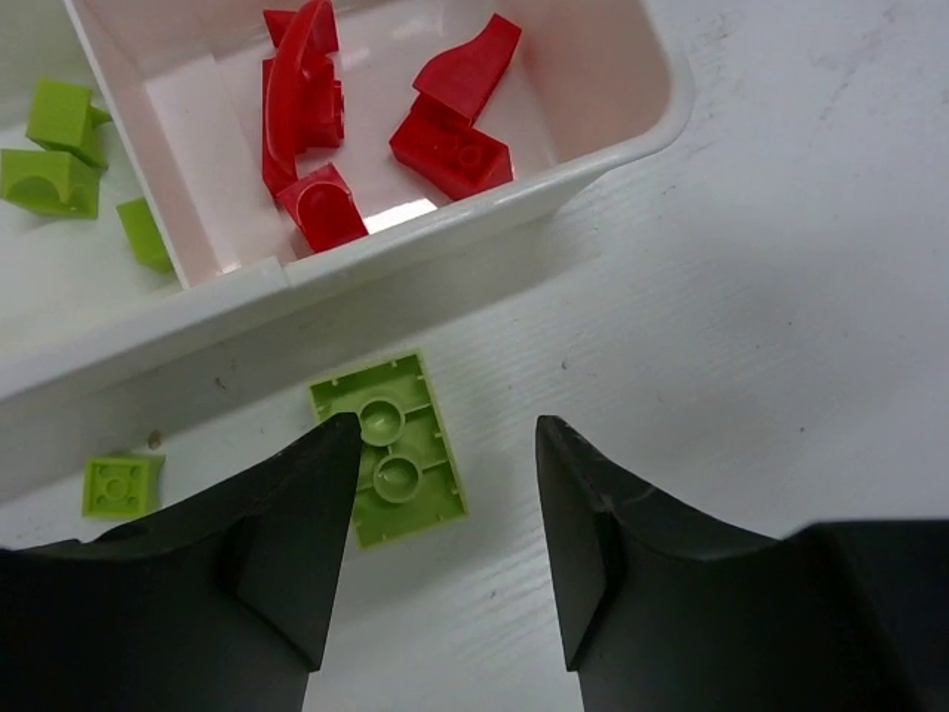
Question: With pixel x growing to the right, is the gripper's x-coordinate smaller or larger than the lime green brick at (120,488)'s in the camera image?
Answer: larger

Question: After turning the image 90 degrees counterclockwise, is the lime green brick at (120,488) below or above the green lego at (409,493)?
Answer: below

